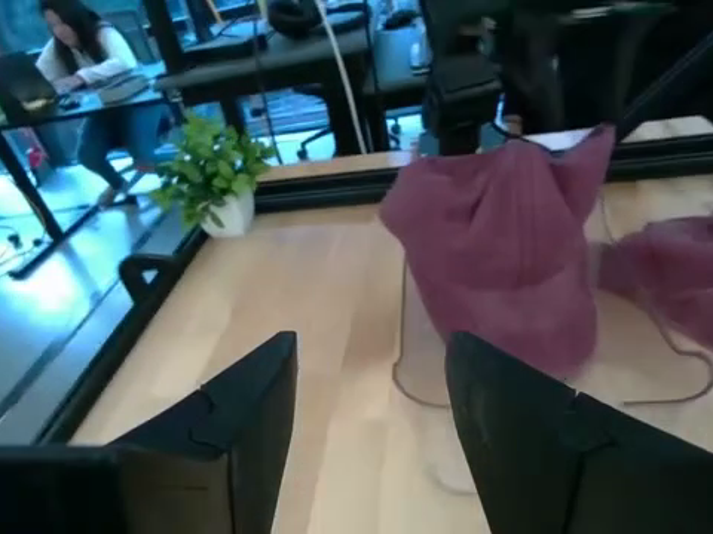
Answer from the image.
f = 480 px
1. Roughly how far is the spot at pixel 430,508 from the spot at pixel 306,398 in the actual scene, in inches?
5.7
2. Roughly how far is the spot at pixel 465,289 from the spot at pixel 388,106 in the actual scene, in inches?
28.2
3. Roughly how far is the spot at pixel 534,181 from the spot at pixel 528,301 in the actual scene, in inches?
3.3
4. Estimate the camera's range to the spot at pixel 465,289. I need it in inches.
13.4
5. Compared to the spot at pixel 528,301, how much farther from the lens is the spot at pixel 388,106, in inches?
25.0
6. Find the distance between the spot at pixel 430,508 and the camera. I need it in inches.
13.1
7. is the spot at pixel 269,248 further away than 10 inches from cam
Yes
